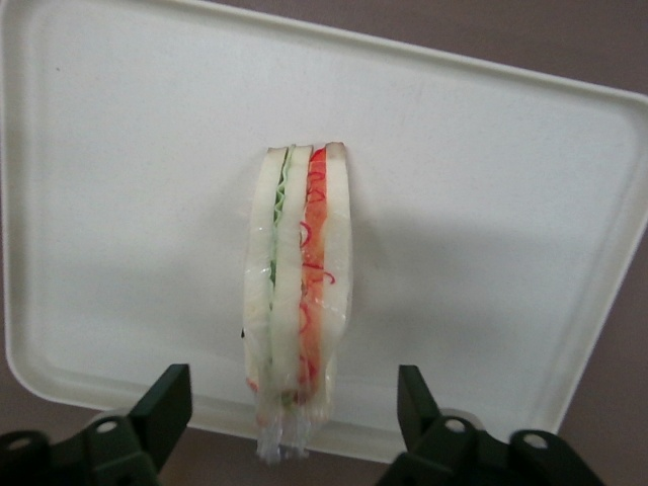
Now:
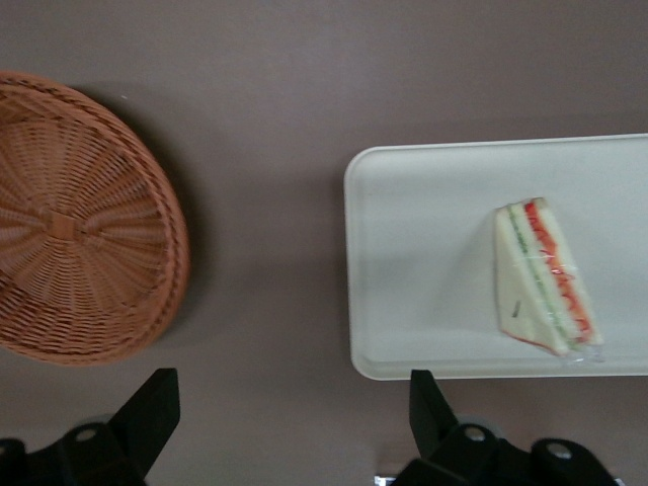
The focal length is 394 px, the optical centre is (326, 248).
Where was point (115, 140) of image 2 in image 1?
out of view
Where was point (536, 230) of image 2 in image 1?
[312, 191]
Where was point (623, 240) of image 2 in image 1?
[466, 252]
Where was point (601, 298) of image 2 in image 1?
[423, 341]
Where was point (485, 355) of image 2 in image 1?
[236, 396]
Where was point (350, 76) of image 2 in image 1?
out of view
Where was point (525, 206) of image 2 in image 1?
[314, 152]
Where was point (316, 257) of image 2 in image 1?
out of view
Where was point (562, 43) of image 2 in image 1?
out of view
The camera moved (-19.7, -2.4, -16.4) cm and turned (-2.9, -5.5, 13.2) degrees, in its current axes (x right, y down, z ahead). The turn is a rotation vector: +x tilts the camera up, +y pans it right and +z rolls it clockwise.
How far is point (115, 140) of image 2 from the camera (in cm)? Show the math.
Same point in image 1: out of view, so can't triangulate
Depth ≈ 33.8 cm
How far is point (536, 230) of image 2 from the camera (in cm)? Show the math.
Same point in image 1: (312, 191)
Lens distortion: small
With the camera's turn undone = (312, 191) rotated by (2.9, 5.5, -13.2) degrees = (335, 171)
Shift in x = 335 - 536 = -201 px
Pixels from centre = 335 - 326 = 9 px
Depth = (focal length · move right - pixels from centre · move ahead) / shift = (394 · (-19.7) - 9 · (-16.4)) / (-201) = (-7761.8 - (-147.6)) / (-201) = -7614.2 / (-201) = 37.9 cm
